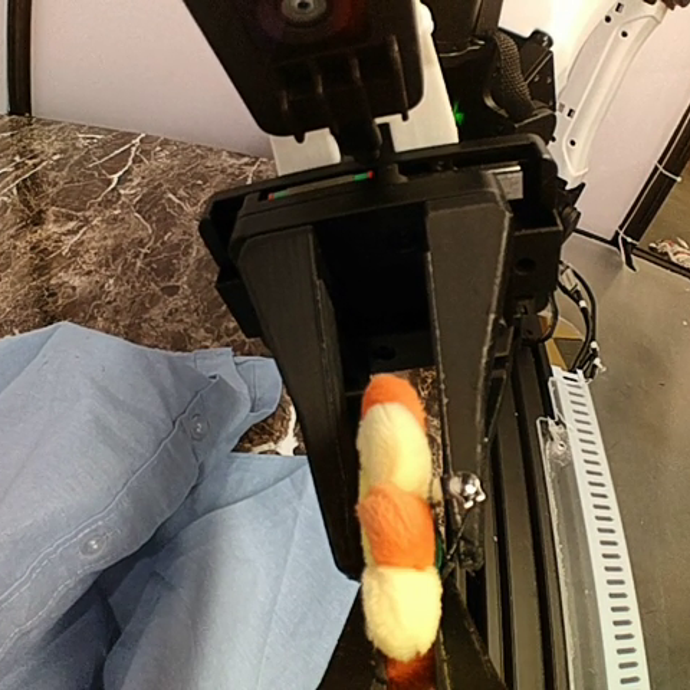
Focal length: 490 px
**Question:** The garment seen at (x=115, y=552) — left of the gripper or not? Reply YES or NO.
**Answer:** YES

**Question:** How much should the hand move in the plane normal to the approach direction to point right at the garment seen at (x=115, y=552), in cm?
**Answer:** left 11.2 centimeters, then down 5.9 centimeters

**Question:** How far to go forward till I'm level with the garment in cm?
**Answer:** 5.6 centimeters

